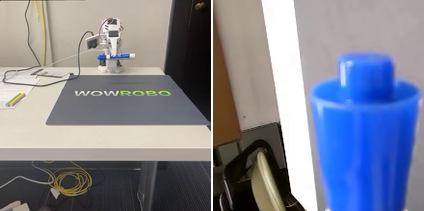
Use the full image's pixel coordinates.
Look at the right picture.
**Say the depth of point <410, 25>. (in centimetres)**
18.9 cm

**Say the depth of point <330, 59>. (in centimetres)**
28.0 cm

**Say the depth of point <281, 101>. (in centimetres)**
42.1 cm

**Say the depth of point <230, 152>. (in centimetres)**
272.6 cm

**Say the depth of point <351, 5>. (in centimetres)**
23.7 cm

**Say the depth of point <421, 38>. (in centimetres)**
18.2 cm

